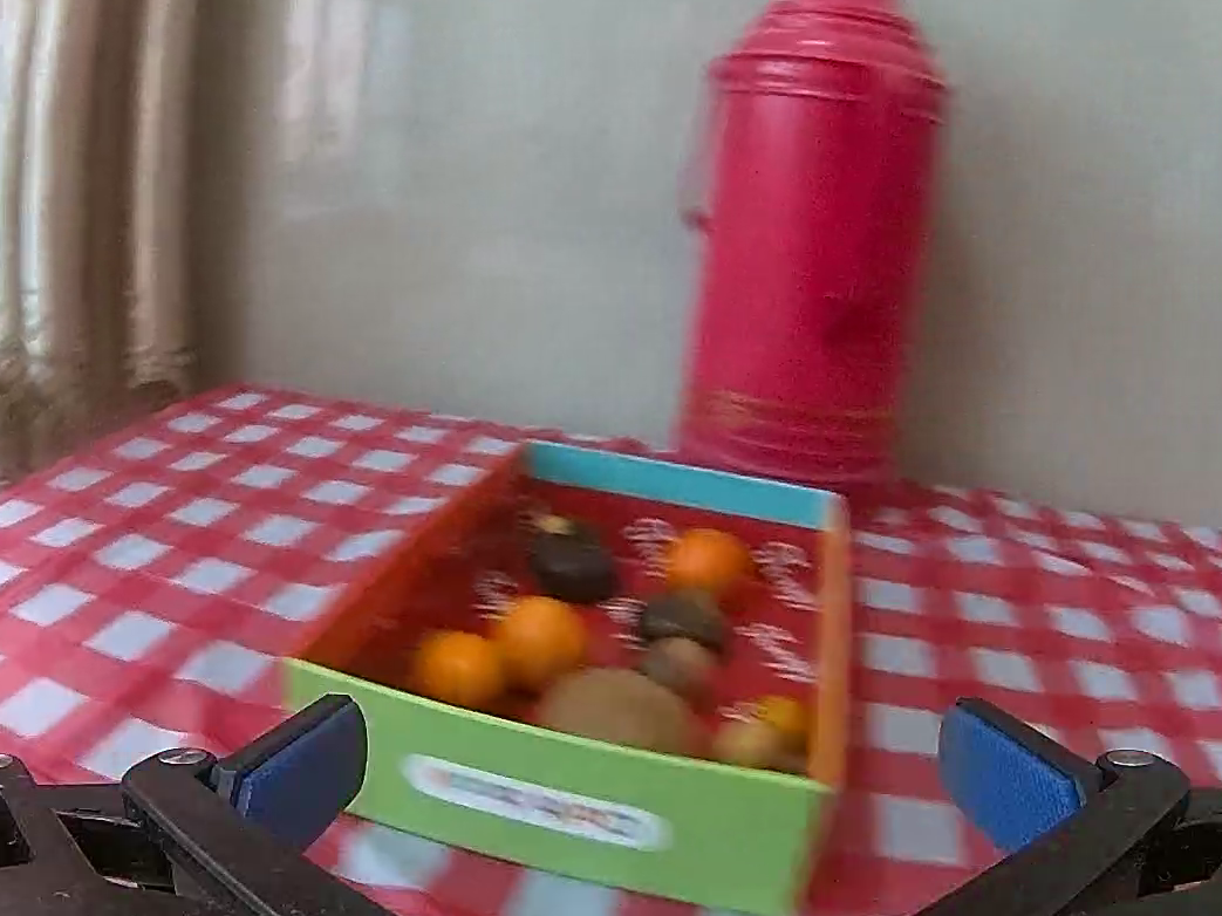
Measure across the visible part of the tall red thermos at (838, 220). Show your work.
Real span ≈ 13.7 cm
Edges: (702, 203), (928, 232)
Apparent span = √((928 - 702)² + (232 - 203)²) = 228 px
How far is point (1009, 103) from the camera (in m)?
0.562
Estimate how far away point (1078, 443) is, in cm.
63.0
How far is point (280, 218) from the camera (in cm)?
68.0
